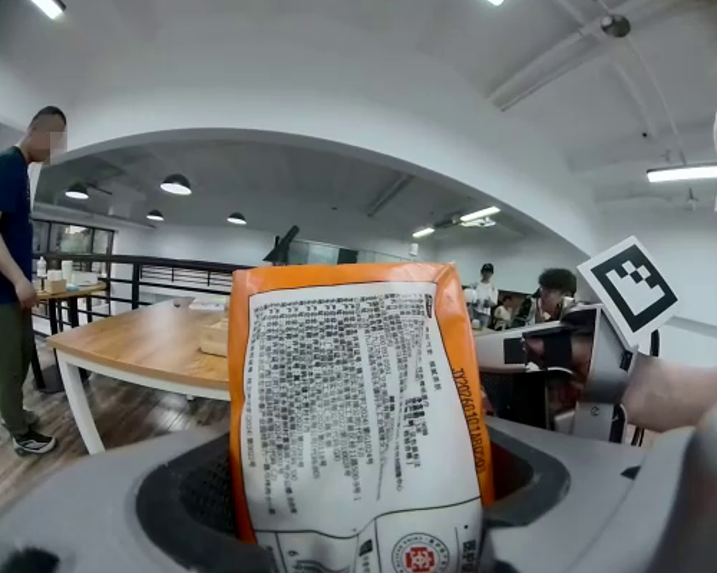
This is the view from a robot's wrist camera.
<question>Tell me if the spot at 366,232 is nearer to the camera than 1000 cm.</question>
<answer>Yes.</answer>
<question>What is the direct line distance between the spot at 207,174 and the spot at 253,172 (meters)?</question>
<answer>1.181 m.</answer>
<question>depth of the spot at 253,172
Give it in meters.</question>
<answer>5.029 m.</answer>
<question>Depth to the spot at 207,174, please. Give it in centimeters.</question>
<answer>461.6 cm.</answer>
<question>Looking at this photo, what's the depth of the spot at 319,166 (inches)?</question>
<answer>190.9 in.</answer>
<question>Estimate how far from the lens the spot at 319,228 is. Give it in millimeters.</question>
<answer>6979 mm.</answer>
